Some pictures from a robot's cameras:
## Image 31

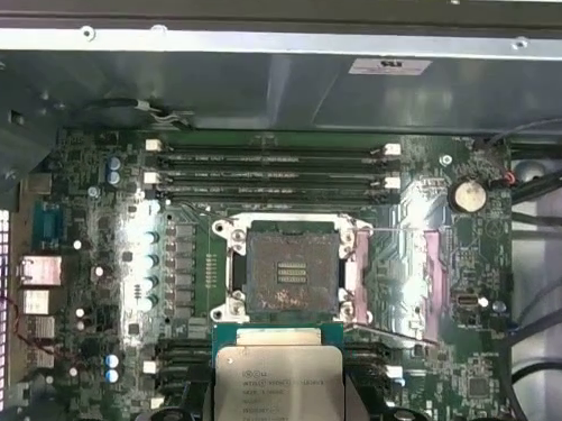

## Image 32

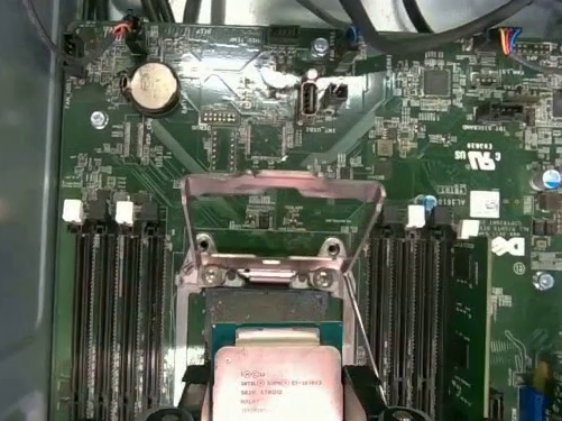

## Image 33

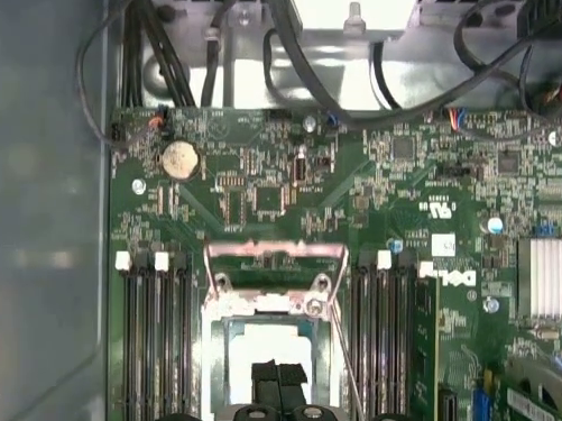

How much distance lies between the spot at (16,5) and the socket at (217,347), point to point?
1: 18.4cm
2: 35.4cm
1
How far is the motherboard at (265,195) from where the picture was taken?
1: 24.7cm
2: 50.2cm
1
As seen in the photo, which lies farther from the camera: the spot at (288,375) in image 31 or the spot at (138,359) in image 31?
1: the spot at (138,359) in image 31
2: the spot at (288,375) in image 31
1
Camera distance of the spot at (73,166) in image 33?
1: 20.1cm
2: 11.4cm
1
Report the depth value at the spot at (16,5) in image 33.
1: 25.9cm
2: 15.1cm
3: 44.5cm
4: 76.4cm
2
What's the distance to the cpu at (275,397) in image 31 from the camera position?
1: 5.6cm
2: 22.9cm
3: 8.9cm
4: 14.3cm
4
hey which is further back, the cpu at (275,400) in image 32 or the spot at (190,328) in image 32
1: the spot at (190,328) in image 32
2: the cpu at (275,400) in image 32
1
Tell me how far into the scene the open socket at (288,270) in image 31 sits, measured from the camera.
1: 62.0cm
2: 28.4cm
2
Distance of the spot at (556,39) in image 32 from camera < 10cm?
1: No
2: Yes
1
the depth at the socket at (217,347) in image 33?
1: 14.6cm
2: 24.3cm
2
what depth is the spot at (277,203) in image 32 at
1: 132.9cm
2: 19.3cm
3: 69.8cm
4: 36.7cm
2
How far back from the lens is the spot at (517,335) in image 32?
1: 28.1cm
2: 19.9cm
2
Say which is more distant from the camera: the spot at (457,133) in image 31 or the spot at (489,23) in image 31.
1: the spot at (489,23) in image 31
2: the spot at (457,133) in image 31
2
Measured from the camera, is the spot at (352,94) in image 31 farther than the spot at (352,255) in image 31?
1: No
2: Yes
1
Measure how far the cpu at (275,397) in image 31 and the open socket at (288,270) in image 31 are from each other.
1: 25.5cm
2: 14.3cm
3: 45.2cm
2
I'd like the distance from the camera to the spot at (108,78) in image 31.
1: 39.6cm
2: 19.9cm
2
